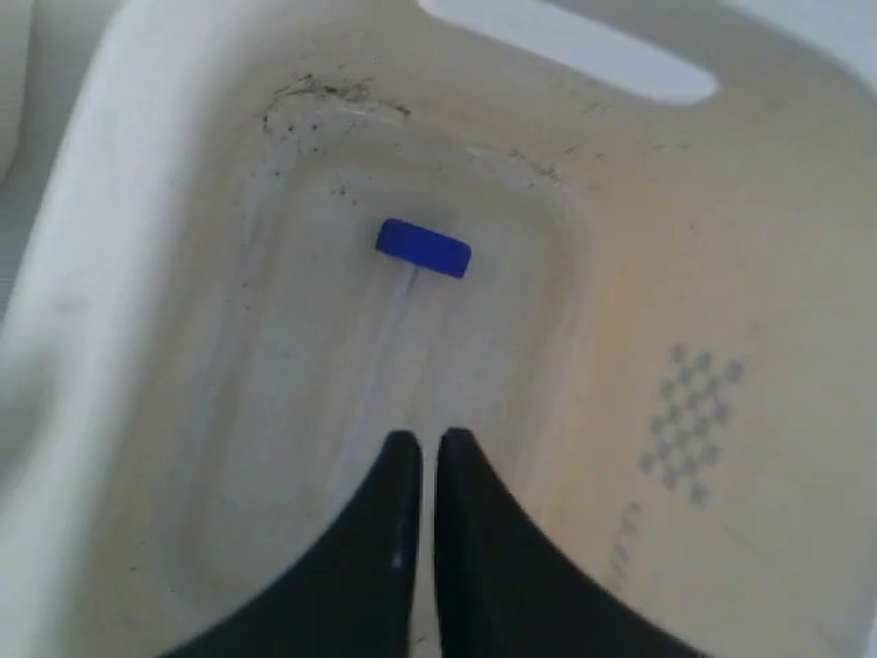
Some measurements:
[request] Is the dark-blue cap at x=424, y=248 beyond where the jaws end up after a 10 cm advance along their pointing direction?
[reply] Yes.
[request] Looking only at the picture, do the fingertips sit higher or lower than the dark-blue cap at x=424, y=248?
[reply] Lower.
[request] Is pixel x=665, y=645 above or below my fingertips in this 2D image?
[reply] Below.
